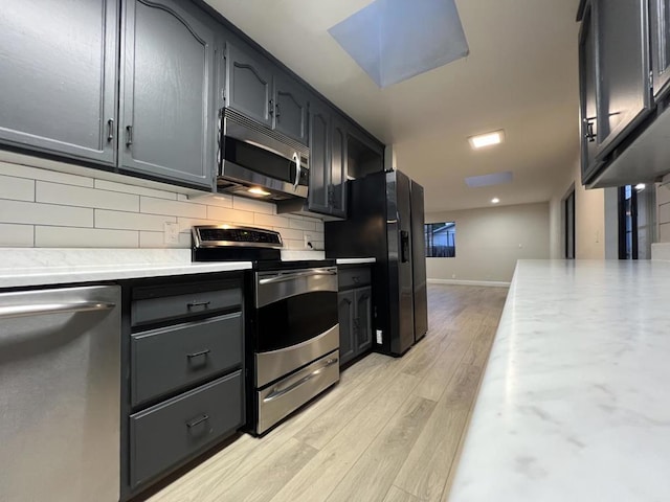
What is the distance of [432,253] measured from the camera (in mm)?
8773

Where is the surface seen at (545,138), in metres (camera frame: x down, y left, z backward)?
(-1.28, -2.39, -3.33)

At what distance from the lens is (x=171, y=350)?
3.79ft

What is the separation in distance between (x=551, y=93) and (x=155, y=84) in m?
2.74

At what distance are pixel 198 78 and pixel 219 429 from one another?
5.68 feet

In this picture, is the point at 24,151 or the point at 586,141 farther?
the point at 586,141

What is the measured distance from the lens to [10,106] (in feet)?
3.31

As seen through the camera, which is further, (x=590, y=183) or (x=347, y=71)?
(x=347, y=71)

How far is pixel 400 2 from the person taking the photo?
186 cm

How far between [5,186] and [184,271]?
77 cm

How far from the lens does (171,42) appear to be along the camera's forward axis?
144 cm

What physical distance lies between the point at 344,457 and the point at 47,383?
112 cm

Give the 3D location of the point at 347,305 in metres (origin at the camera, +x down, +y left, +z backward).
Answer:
(0.43, -0.09, -2.28)

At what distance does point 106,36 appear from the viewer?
1.23 metres

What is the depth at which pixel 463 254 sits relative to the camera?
825cm

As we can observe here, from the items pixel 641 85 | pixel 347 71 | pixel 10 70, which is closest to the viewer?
pixel 641 85

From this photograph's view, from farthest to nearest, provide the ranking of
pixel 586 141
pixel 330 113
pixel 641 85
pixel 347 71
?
pixel 330 113 → pixel 347 71 → pixel 586 141 → pixel 641 85

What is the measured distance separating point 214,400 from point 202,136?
131 cm

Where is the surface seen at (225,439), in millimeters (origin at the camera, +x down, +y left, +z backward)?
(904, 523, -1407)

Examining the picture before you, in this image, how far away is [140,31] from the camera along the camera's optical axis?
52.4 inches

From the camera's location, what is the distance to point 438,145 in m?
3.52

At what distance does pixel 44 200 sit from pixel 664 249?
301 centimetres

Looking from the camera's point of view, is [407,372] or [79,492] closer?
[79,492]
